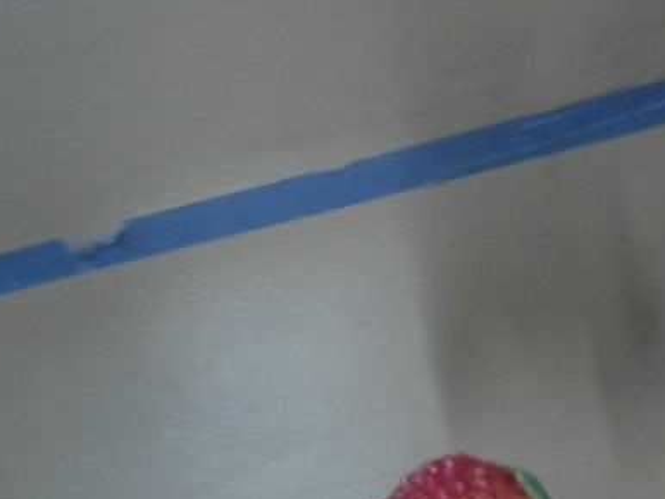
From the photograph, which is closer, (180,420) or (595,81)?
(595,81)

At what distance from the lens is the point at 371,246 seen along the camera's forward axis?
0.632 ft

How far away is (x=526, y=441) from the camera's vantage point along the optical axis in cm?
19.2

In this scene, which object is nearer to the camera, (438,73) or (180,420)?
(438,73)

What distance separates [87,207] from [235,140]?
41 mm

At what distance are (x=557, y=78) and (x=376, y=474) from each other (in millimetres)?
105

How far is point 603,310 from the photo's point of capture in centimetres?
18.6

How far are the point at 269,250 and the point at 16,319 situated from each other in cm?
6.9

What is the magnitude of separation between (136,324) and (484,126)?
99 mm

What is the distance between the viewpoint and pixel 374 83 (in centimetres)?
18.8

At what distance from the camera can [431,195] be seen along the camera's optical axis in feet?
0.620

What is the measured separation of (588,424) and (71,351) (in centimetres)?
13.1

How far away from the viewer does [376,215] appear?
0.192 m

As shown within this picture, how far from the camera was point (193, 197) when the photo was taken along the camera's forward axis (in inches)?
7.80

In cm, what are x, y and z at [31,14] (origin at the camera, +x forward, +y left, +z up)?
(19.9, 7.1, 5.6)

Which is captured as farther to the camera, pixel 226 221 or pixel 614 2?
pixel 226 221

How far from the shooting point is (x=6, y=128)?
0.204 metres

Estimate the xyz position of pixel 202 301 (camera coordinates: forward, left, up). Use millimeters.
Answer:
(201, 32, -13)

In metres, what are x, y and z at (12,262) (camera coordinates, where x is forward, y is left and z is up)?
(0.208, 0.080, -0.003)

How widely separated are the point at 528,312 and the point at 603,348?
0.066 feet

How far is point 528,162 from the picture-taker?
0.184 m
